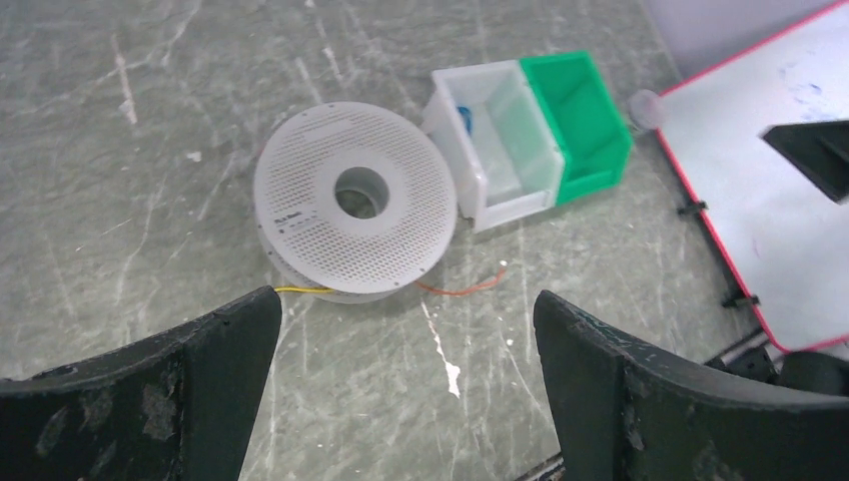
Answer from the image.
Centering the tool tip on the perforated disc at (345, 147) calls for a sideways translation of 0.07 meters left.
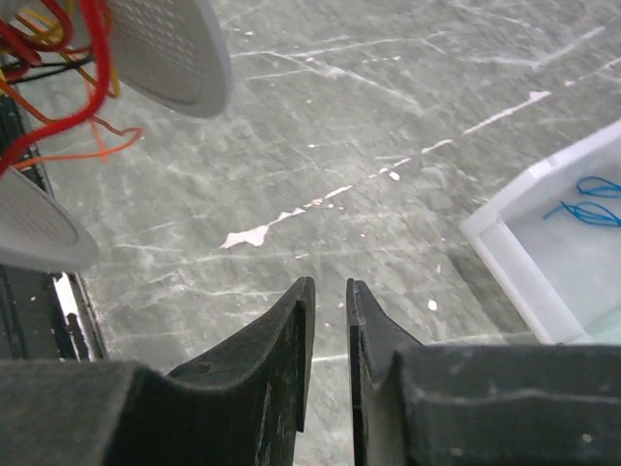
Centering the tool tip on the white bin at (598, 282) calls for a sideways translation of 0.20 meters right.
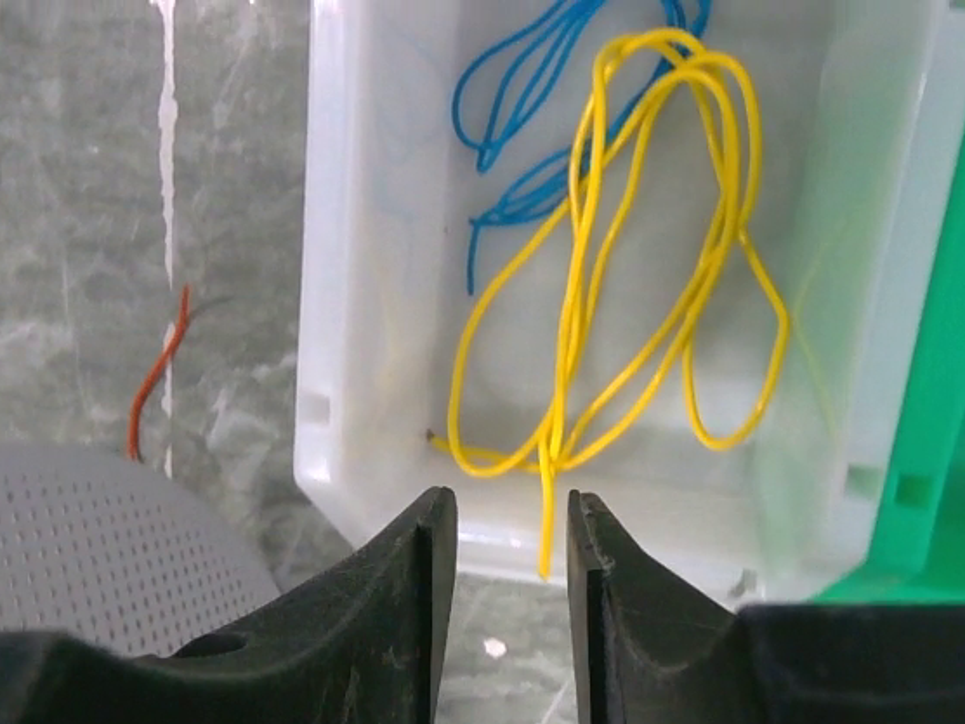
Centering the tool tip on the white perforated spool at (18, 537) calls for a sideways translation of 0.11 meters left.
